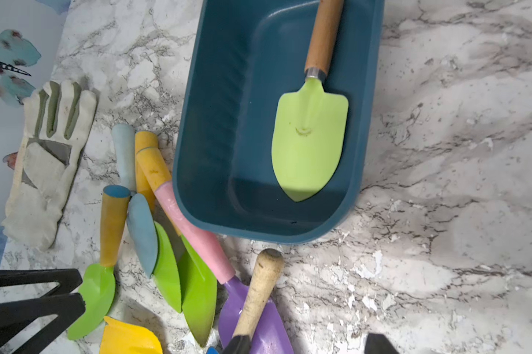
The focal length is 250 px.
The straight-line distance between the gripper tips and the yellow plastic toy shovel at [312, 111] is 18.9cm.
The pink handle sits 15.5cm from the gripper's fingertips.
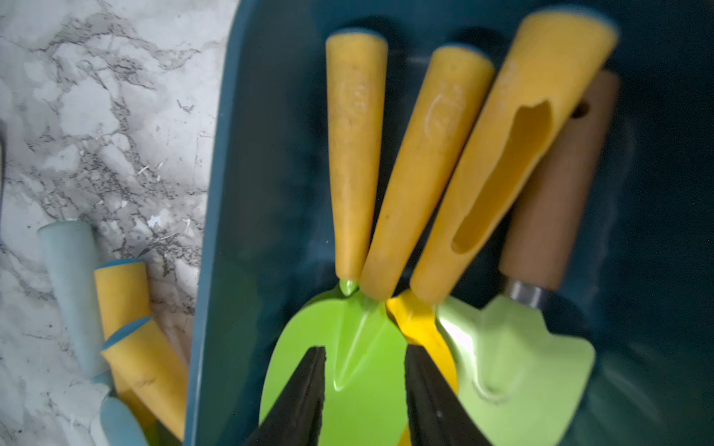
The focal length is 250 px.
The straight-line distance between the gripper tips and the yellow handle at [459, 73] is 10.6cm.
The shovel at [524, 369] sits 7.5cm from the gripper's fingertips.
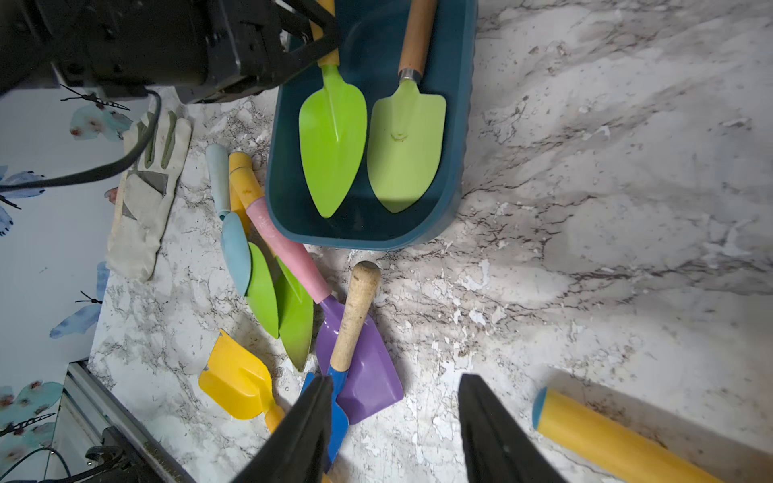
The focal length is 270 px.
The straight-line distance between the gripper tips and the blue end cap at [543, 393] is 12.3cm.
The pink handle sits 16.4cm from the gripper's fingertips.
